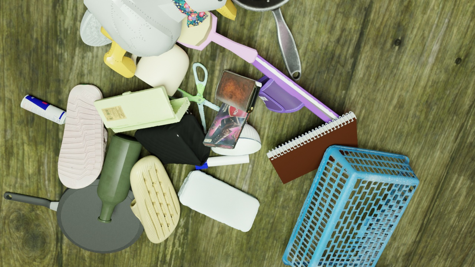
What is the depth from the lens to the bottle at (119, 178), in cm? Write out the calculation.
Opposite edges: (128, 135), (103, 222)
True span across the view ~ 21.3 cm
Apparent span = sqrt((128 - 103)**2 + (222 - 135)**2) = 91 px
Focal length ~ 340 px
Depth = focal length * true span / apparent span = 340 * 21.3 / 91 = 79.6 cm
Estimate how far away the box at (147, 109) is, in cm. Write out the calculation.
Opposite edges: (100, 116), (189, 100)
True span across the view ~ 19.4 cm
Apparent span = sqrt((189 - 100)**2 + (116 - 100)**2) = 90 px
Depth = focal length * true span / apparent span = 340 * 19.4 / 90 = 73.3 cm
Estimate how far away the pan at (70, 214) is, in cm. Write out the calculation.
Opposite edges: (3, 196), (143, 230)
True span across the view ~ 36.5 cm
Apparent span = sqrt((143 - 3)**2 + (230 - 196)**2) = 144 px
Depth = focal length * true span / apparent span = 340 * 36.5 / 144 = 86.2 cm
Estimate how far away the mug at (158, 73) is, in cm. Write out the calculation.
Opposite edges: (175, 44), (151, 86)
True span across the view ~ 10.4 cm
Apparent span = sqrt((175 - 151)**2 + (86 - 44)**2) = 48 px
Depth = focal length * true span / apparent span = 340 * 10.4 / 48 = 73.7 cm
